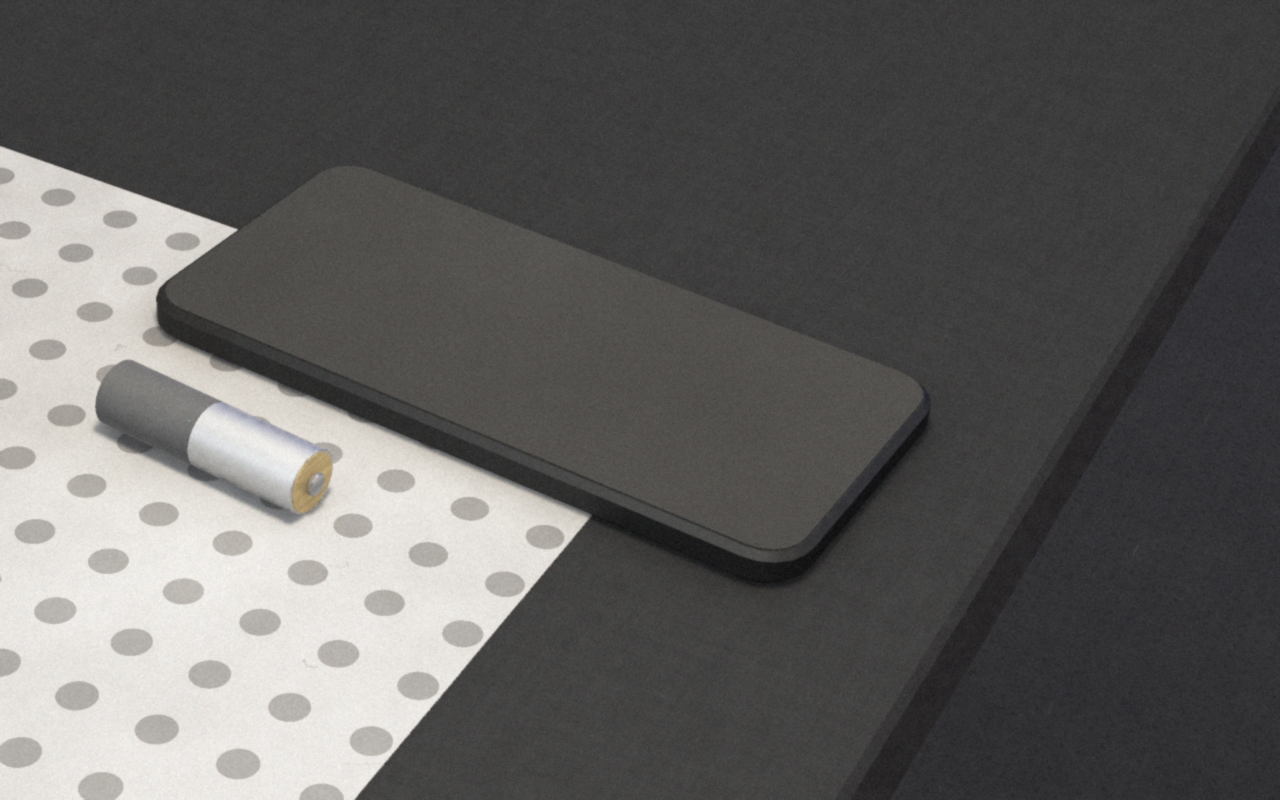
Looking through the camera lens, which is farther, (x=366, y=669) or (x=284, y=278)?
(x=284, y=278)

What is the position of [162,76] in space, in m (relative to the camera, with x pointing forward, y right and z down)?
(0.656, -0.121, -0.082)

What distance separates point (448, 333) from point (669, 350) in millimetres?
48

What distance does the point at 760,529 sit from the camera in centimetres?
51.5

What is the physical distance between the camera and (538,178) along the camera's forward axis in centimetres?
63.2

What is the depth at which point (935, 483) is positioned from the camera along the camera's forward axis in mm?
547

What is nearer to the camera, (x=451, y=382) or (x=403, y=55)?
(x=451, y=382)

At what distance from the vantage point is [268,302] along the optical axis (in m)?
0.563

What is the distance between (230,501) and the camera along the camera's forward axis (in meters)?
0.520

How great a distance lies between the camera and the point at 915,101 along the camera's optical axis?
681 mm

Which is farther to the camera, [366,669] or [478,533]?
[478,533]

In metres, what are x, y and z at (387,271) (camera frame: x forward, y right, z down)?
(0.578, -0.056, -0.029)

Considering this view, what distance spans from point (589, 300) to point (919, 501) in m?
0.089

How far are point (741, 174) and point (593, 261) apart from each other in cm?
6.9

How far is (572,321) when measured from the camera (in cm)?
56.8

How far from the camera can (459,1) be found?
704mm

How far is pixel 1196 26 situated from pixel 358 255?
0.276 m
